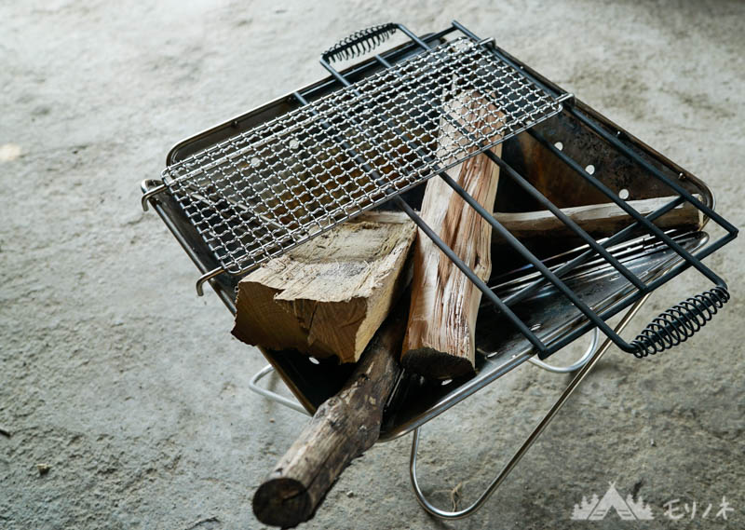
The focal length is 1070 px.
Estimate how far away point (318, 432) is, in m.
0.857
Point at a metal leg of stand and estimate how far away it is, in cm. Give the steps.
Location: (524, 443)
Edges: (427, 512), (647, 296)
Size in pixels = √((647 - 427)² + (512 - 296)²) = 308 px
Real size ≈ 32.0 cm
Depth = focal length · real size / size in pixels = 1070 · 32.0 / 308 = 111.2 cm
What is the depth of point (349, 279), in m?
0.949
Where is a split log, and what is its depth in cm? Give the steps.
Location: (438, 274)
Edges: (432, 377), (477, 95)
Size in pixels = √((477 - 432)² + (377 - 95)²) = 286 px
Real size ≈ 26.6 cm
Depth = focal length · real size / size in pixels = 1070 · 26.6 / 286 = 99.5 cm
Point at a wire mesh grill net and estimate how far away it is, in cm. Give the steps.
Location: (350, 150)
Edges: (191, 220), (523, 77)
Size in pixels = √((523 - 191)² + (220 - 77)²) = 361 px
Real size ≈ 36.5 cm
Depth = focal length · real size / size in pixels = 1070 · 36.5 / 361 = 108.2 cm
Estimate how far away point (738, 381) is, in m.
1.338
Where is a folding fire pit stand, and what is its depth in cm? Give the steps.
Location: (366, 171)
Edges: (170, 153), (724, 283)
Size in pixels = √((724 - 170)² + (283 - 153)²) = 569 px
Real size ≈ 56.3 cm
Depth = focal length · real size / size in pixels = 1070 · 56.3 / 569 = 105.9 cm
